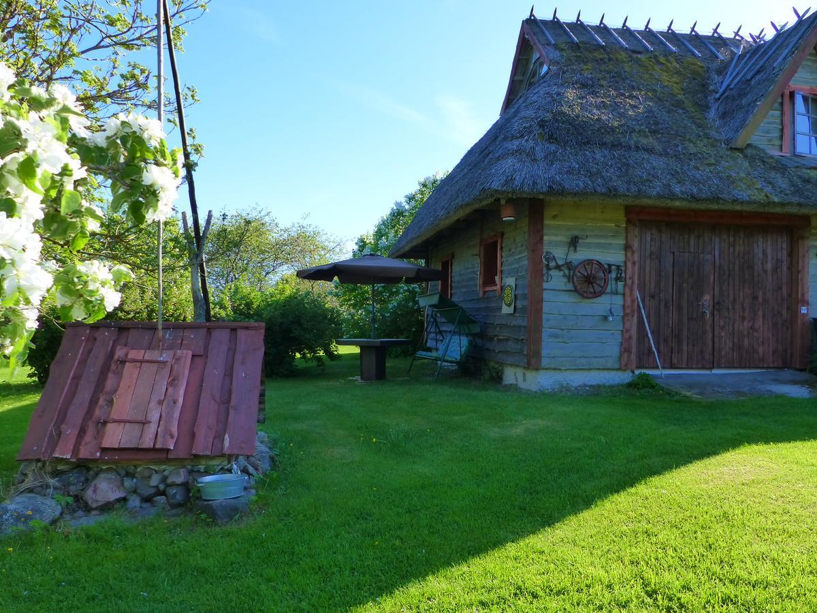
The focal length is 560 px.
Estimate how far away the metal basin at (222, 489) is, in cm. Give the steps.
Opposite edges: (196, 484), (247, 481)
Physical size ≈ 30.2 cm
Apparent size = sqrt((247 - 196)^2 + (484 - 481)^2) = 51 px
Depth = focal length * physical size / apparent size = 560 * 30.2 / 51 = 331.6 cm
